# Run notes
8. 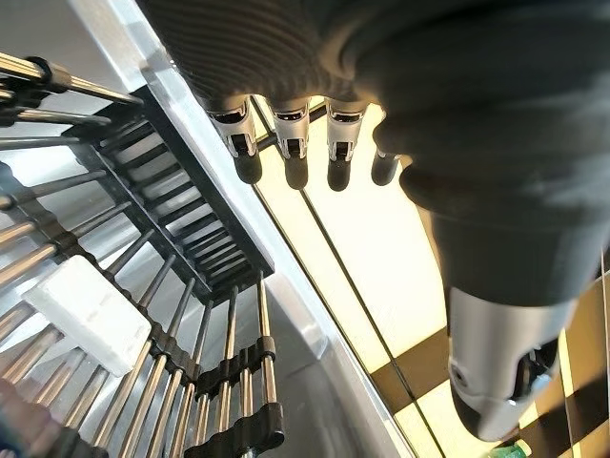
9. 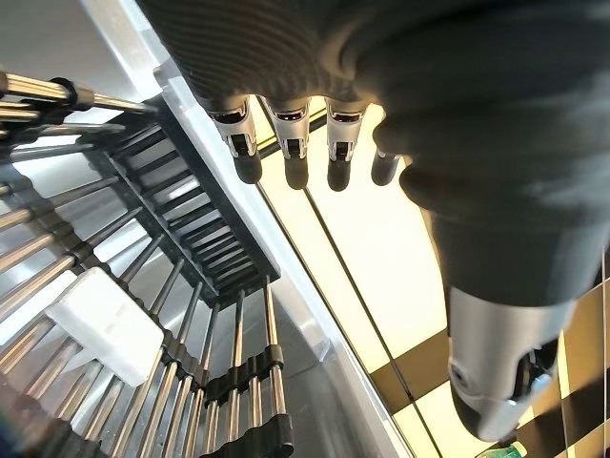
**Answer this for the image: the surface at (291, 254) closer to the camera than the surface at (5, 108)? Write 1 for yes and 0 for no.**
0

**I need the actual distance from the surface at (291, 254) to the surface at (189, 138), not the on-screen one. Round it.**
9 inches.

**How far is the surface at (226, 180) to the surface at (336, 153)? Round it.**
8 inches.

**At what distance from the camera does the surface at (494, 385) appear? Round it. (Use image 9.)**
3 inches.

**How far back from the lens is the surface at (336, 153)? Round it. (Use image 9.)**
7 inches.

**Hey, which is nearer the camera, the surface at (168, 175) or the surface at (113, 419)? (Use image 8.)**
The surface at (113, 419).

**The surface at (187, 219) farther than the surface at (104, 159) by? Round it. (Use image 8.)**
2 inches.

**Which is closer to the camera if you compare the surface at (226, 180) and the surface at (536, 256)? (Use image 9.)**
The surface at (536, 256).

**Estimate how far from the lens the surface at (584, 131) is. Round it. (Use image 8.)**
2 inches.

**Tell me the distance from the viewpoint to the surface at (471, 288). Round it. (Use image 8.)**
3 inches.

